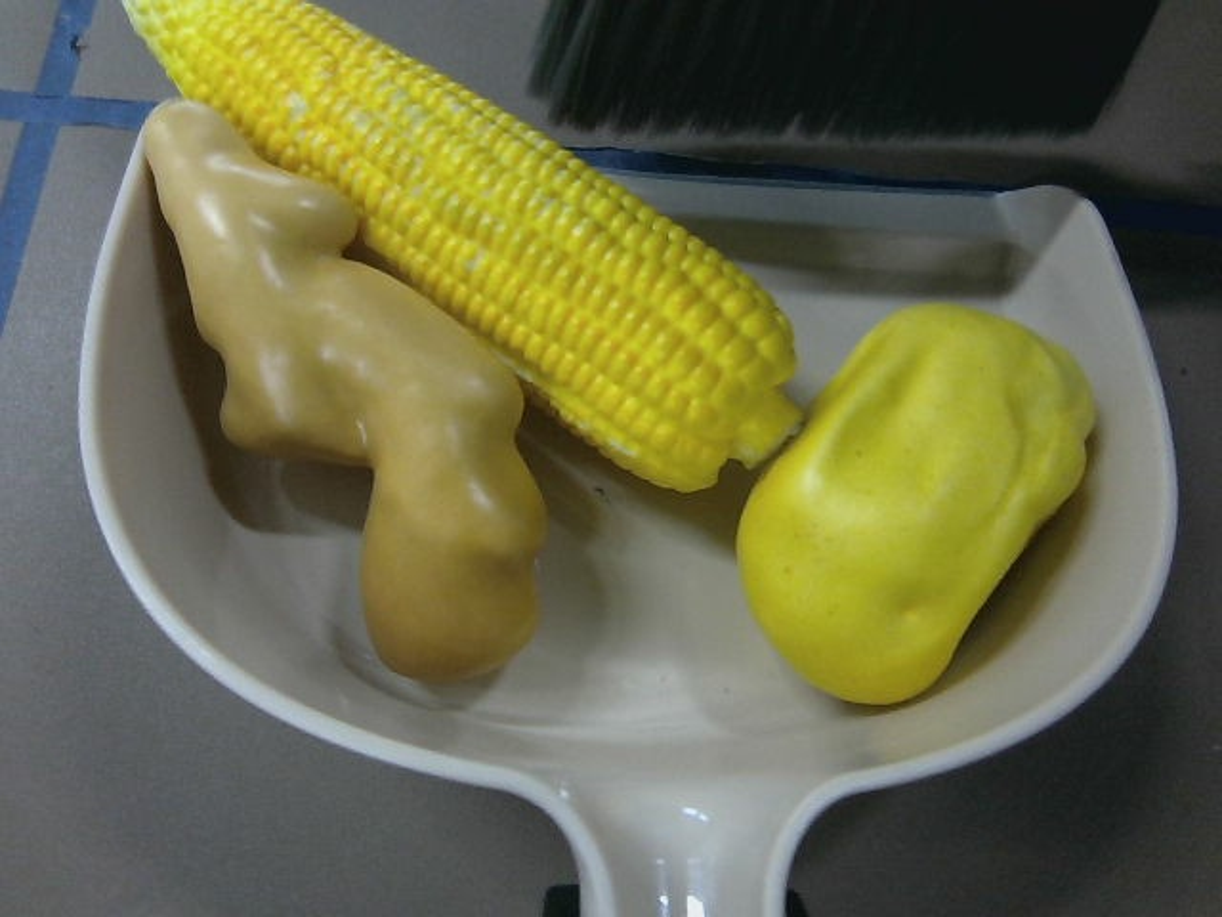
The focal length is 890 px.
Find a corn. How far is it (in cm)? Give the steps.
Location: (652, 344)
Edges: (408, 281), (526, 126)
Size in the image = √((526 - 408)² + (281 - 126)²) = 195 px
Actual size ≈ 4.1 cm
Depth = focal length · actual size / size in the image = 890 · 4.1 / 195 = 18.7 cm
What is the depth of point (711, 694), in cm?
19.7
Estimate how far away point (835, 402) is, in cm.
18.1
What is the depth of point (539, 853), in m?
0.20
